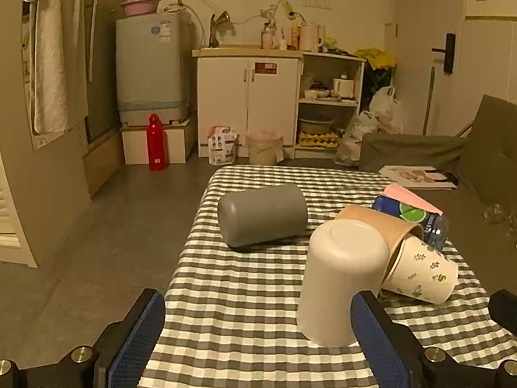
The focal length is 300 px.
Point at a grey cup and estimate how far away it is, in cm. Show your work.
Location: (263, 214)
Edge pixels: (257, 188), (268, 243)
Span in pixels = √((268 − 257)² + (243 − 188)²) = 56 px
Physical span ≈ 7.1 cm
Distance from the camera = focal length × physical span ÷ span in pixels = 300 × 7.1 ÷ 56 = 38.0 cm
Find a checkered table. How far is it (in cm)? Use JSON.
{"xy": [258, 370], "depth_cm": 22.9}
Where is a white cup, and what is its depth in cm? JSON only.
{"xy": [339, 282], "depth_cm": 21.7}
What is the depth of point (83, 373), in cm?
6.3
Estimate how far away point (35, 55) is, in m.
0.852
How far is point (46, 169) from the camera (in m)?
1.095
